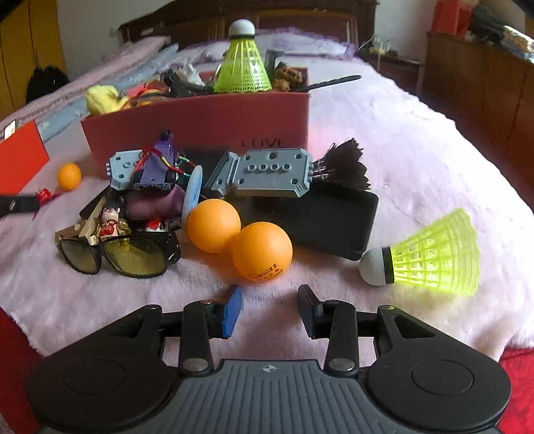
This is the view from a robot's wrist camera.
The ball at column 262, row 249 measures 4 cm across.
Comparing how far the ball at column 262, row 249 and the box at column 242, row 122 are from the camera, the nearer is the ball.
The z-distance from the camera to the yellow shuttlecock at column 440, row 258 is 13 cm.
